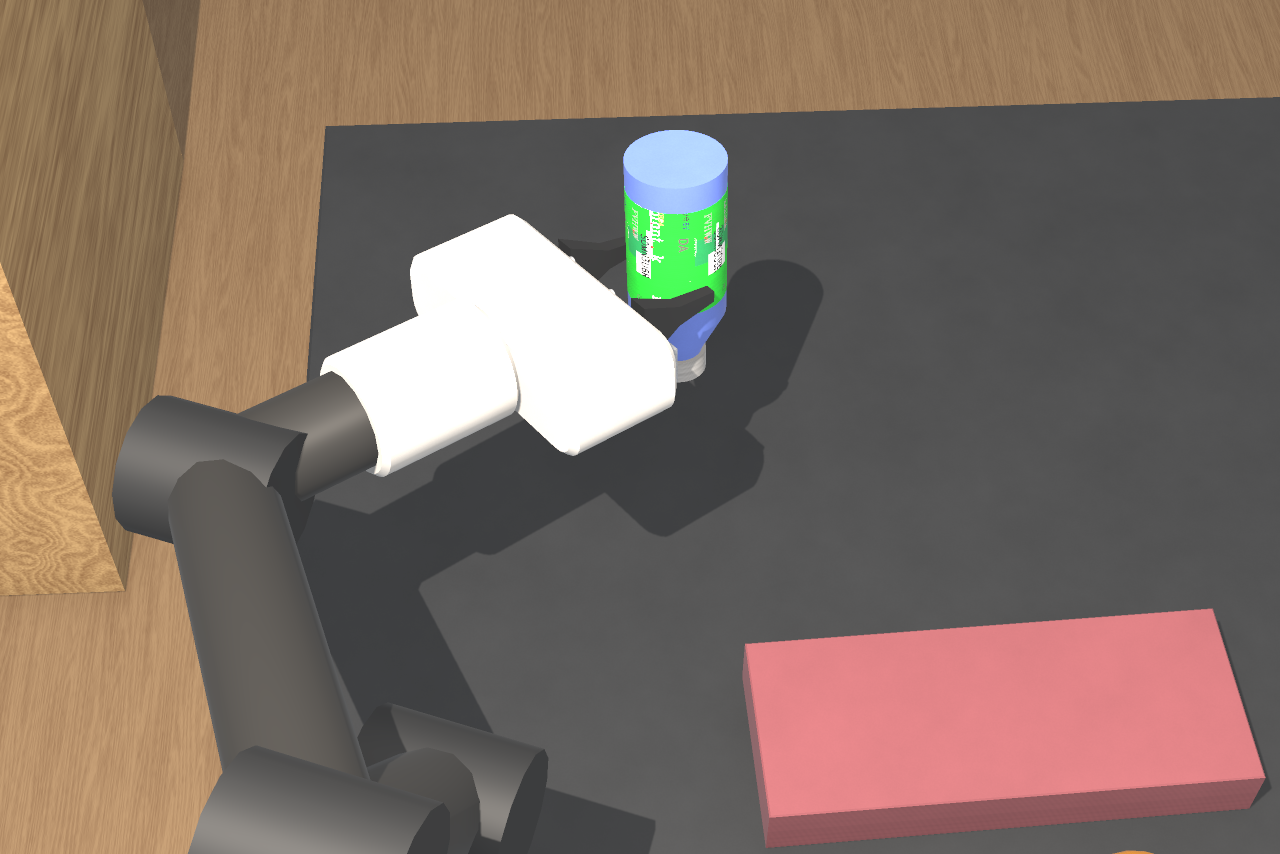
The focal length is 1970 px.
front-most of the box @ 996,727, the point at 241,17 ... the box @ 996,727
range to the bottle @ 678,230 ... 0.970 m
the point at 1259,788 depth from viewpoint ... 1.011 m
